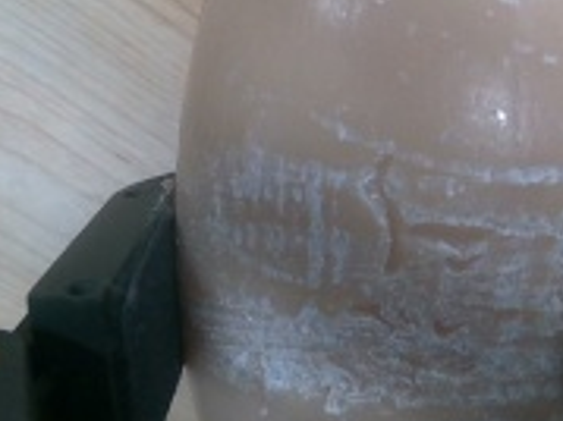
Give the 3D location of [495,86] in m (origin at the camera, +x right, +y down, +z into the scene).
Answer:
(0.021, -0.012, 0.065)

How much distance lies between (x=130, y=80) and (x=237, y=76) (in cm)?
6.9

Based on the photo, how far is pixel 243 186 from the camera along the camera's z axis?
72 mm

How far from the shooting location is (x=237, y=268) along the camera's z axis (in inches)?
2.99

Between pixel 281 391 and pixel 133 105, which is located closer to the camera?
pixel 281 391

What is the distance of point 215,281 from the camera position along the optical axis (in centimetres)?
7.8

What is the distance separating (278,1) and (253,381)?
0.04 m

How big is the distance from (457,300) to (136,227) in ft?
0.12

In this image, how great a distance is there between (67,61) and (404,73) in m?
0.09

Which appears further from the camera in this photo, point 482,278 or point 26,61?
point 26,61

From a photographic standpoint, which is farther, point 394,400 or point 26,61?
point 26,61

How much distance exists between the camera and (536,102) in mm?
65

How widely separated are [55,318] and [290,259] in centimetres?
2.4

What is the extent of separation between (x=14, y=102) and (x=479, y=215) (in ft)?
0.34

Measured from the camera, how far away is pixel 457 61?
0.212 ft

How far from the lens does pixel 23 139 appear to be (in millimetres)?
141

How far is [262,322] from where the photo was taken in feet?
0.25

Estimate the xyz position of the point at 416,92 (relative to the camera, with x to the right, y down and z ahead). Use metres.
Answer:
(0.013, -0.011, 0.065)

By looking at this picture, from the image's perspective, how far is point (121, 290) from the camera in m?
0.07

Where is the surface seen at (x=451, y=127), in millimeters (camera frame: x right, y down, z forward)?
(17, -8, 65)

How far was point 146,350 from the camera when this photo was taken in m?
0.08
